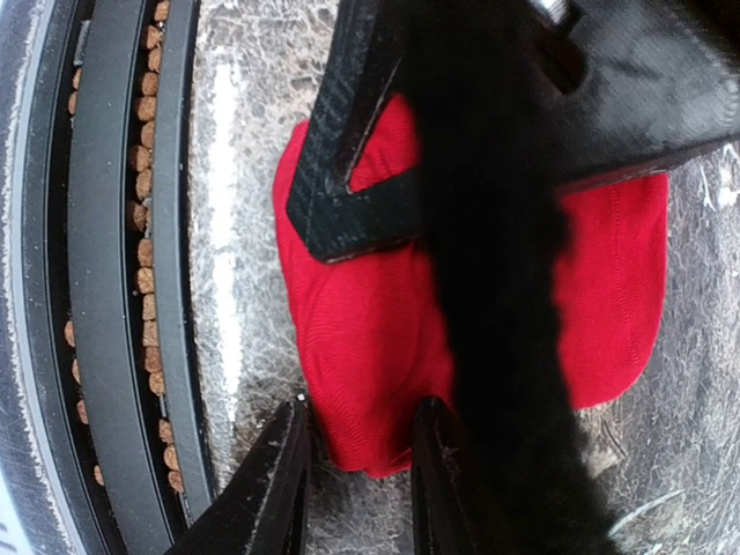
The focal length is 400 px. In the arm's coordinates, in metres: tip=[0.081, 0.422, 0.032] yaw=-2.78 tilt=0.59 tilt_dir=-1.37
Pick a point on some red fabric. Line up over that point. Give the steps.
Red fabric: pixel (368, 320)
Spot straight below the gripper: (361, 411)
Error right in the picture ≈ 0.001 m
Error up in the picture ≈ 0.021 m
Picture right, in the arm's axes = (cos(yaw), sin(yaw)) = (cos(-2.78), sin(-2.78)) = (-0.935, -0.354)
Picture up, in the arm's axes = (-sin(yaw), cos(yaw)) = (0.354, -0.935)
Move = error right · picture right + error up · picture up = 0.001 · (-0.935, -0.354) + 0.021 · (0.354, -0.935) = (0.006, -0.020) m
New position = tip + move = (0.081, 0.422) + (0.006, -0.020) = (0.087, 0.402) m
Distance to move = √(0.006² + (-0.020)²) = 0.021 m
Lined up before the move (within 0.02 m)? 0.021 ≥ 0.02, so no
